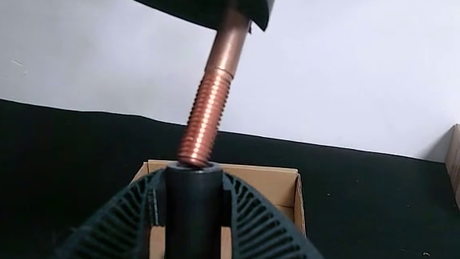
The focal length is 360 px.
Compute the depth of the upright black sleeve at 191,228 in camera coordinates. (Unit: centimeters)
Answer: about 12.2 cm
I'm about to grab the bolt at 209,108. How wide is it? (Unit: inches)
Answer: about 0.4 in
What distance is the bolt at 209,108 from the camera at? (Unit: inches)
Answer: about 5.0 in
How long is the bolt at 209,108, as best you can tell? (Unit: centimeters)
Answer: about 5.7 cm
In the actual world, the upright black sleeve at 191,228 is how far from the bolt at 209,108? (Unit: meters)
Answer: about 0.042 m
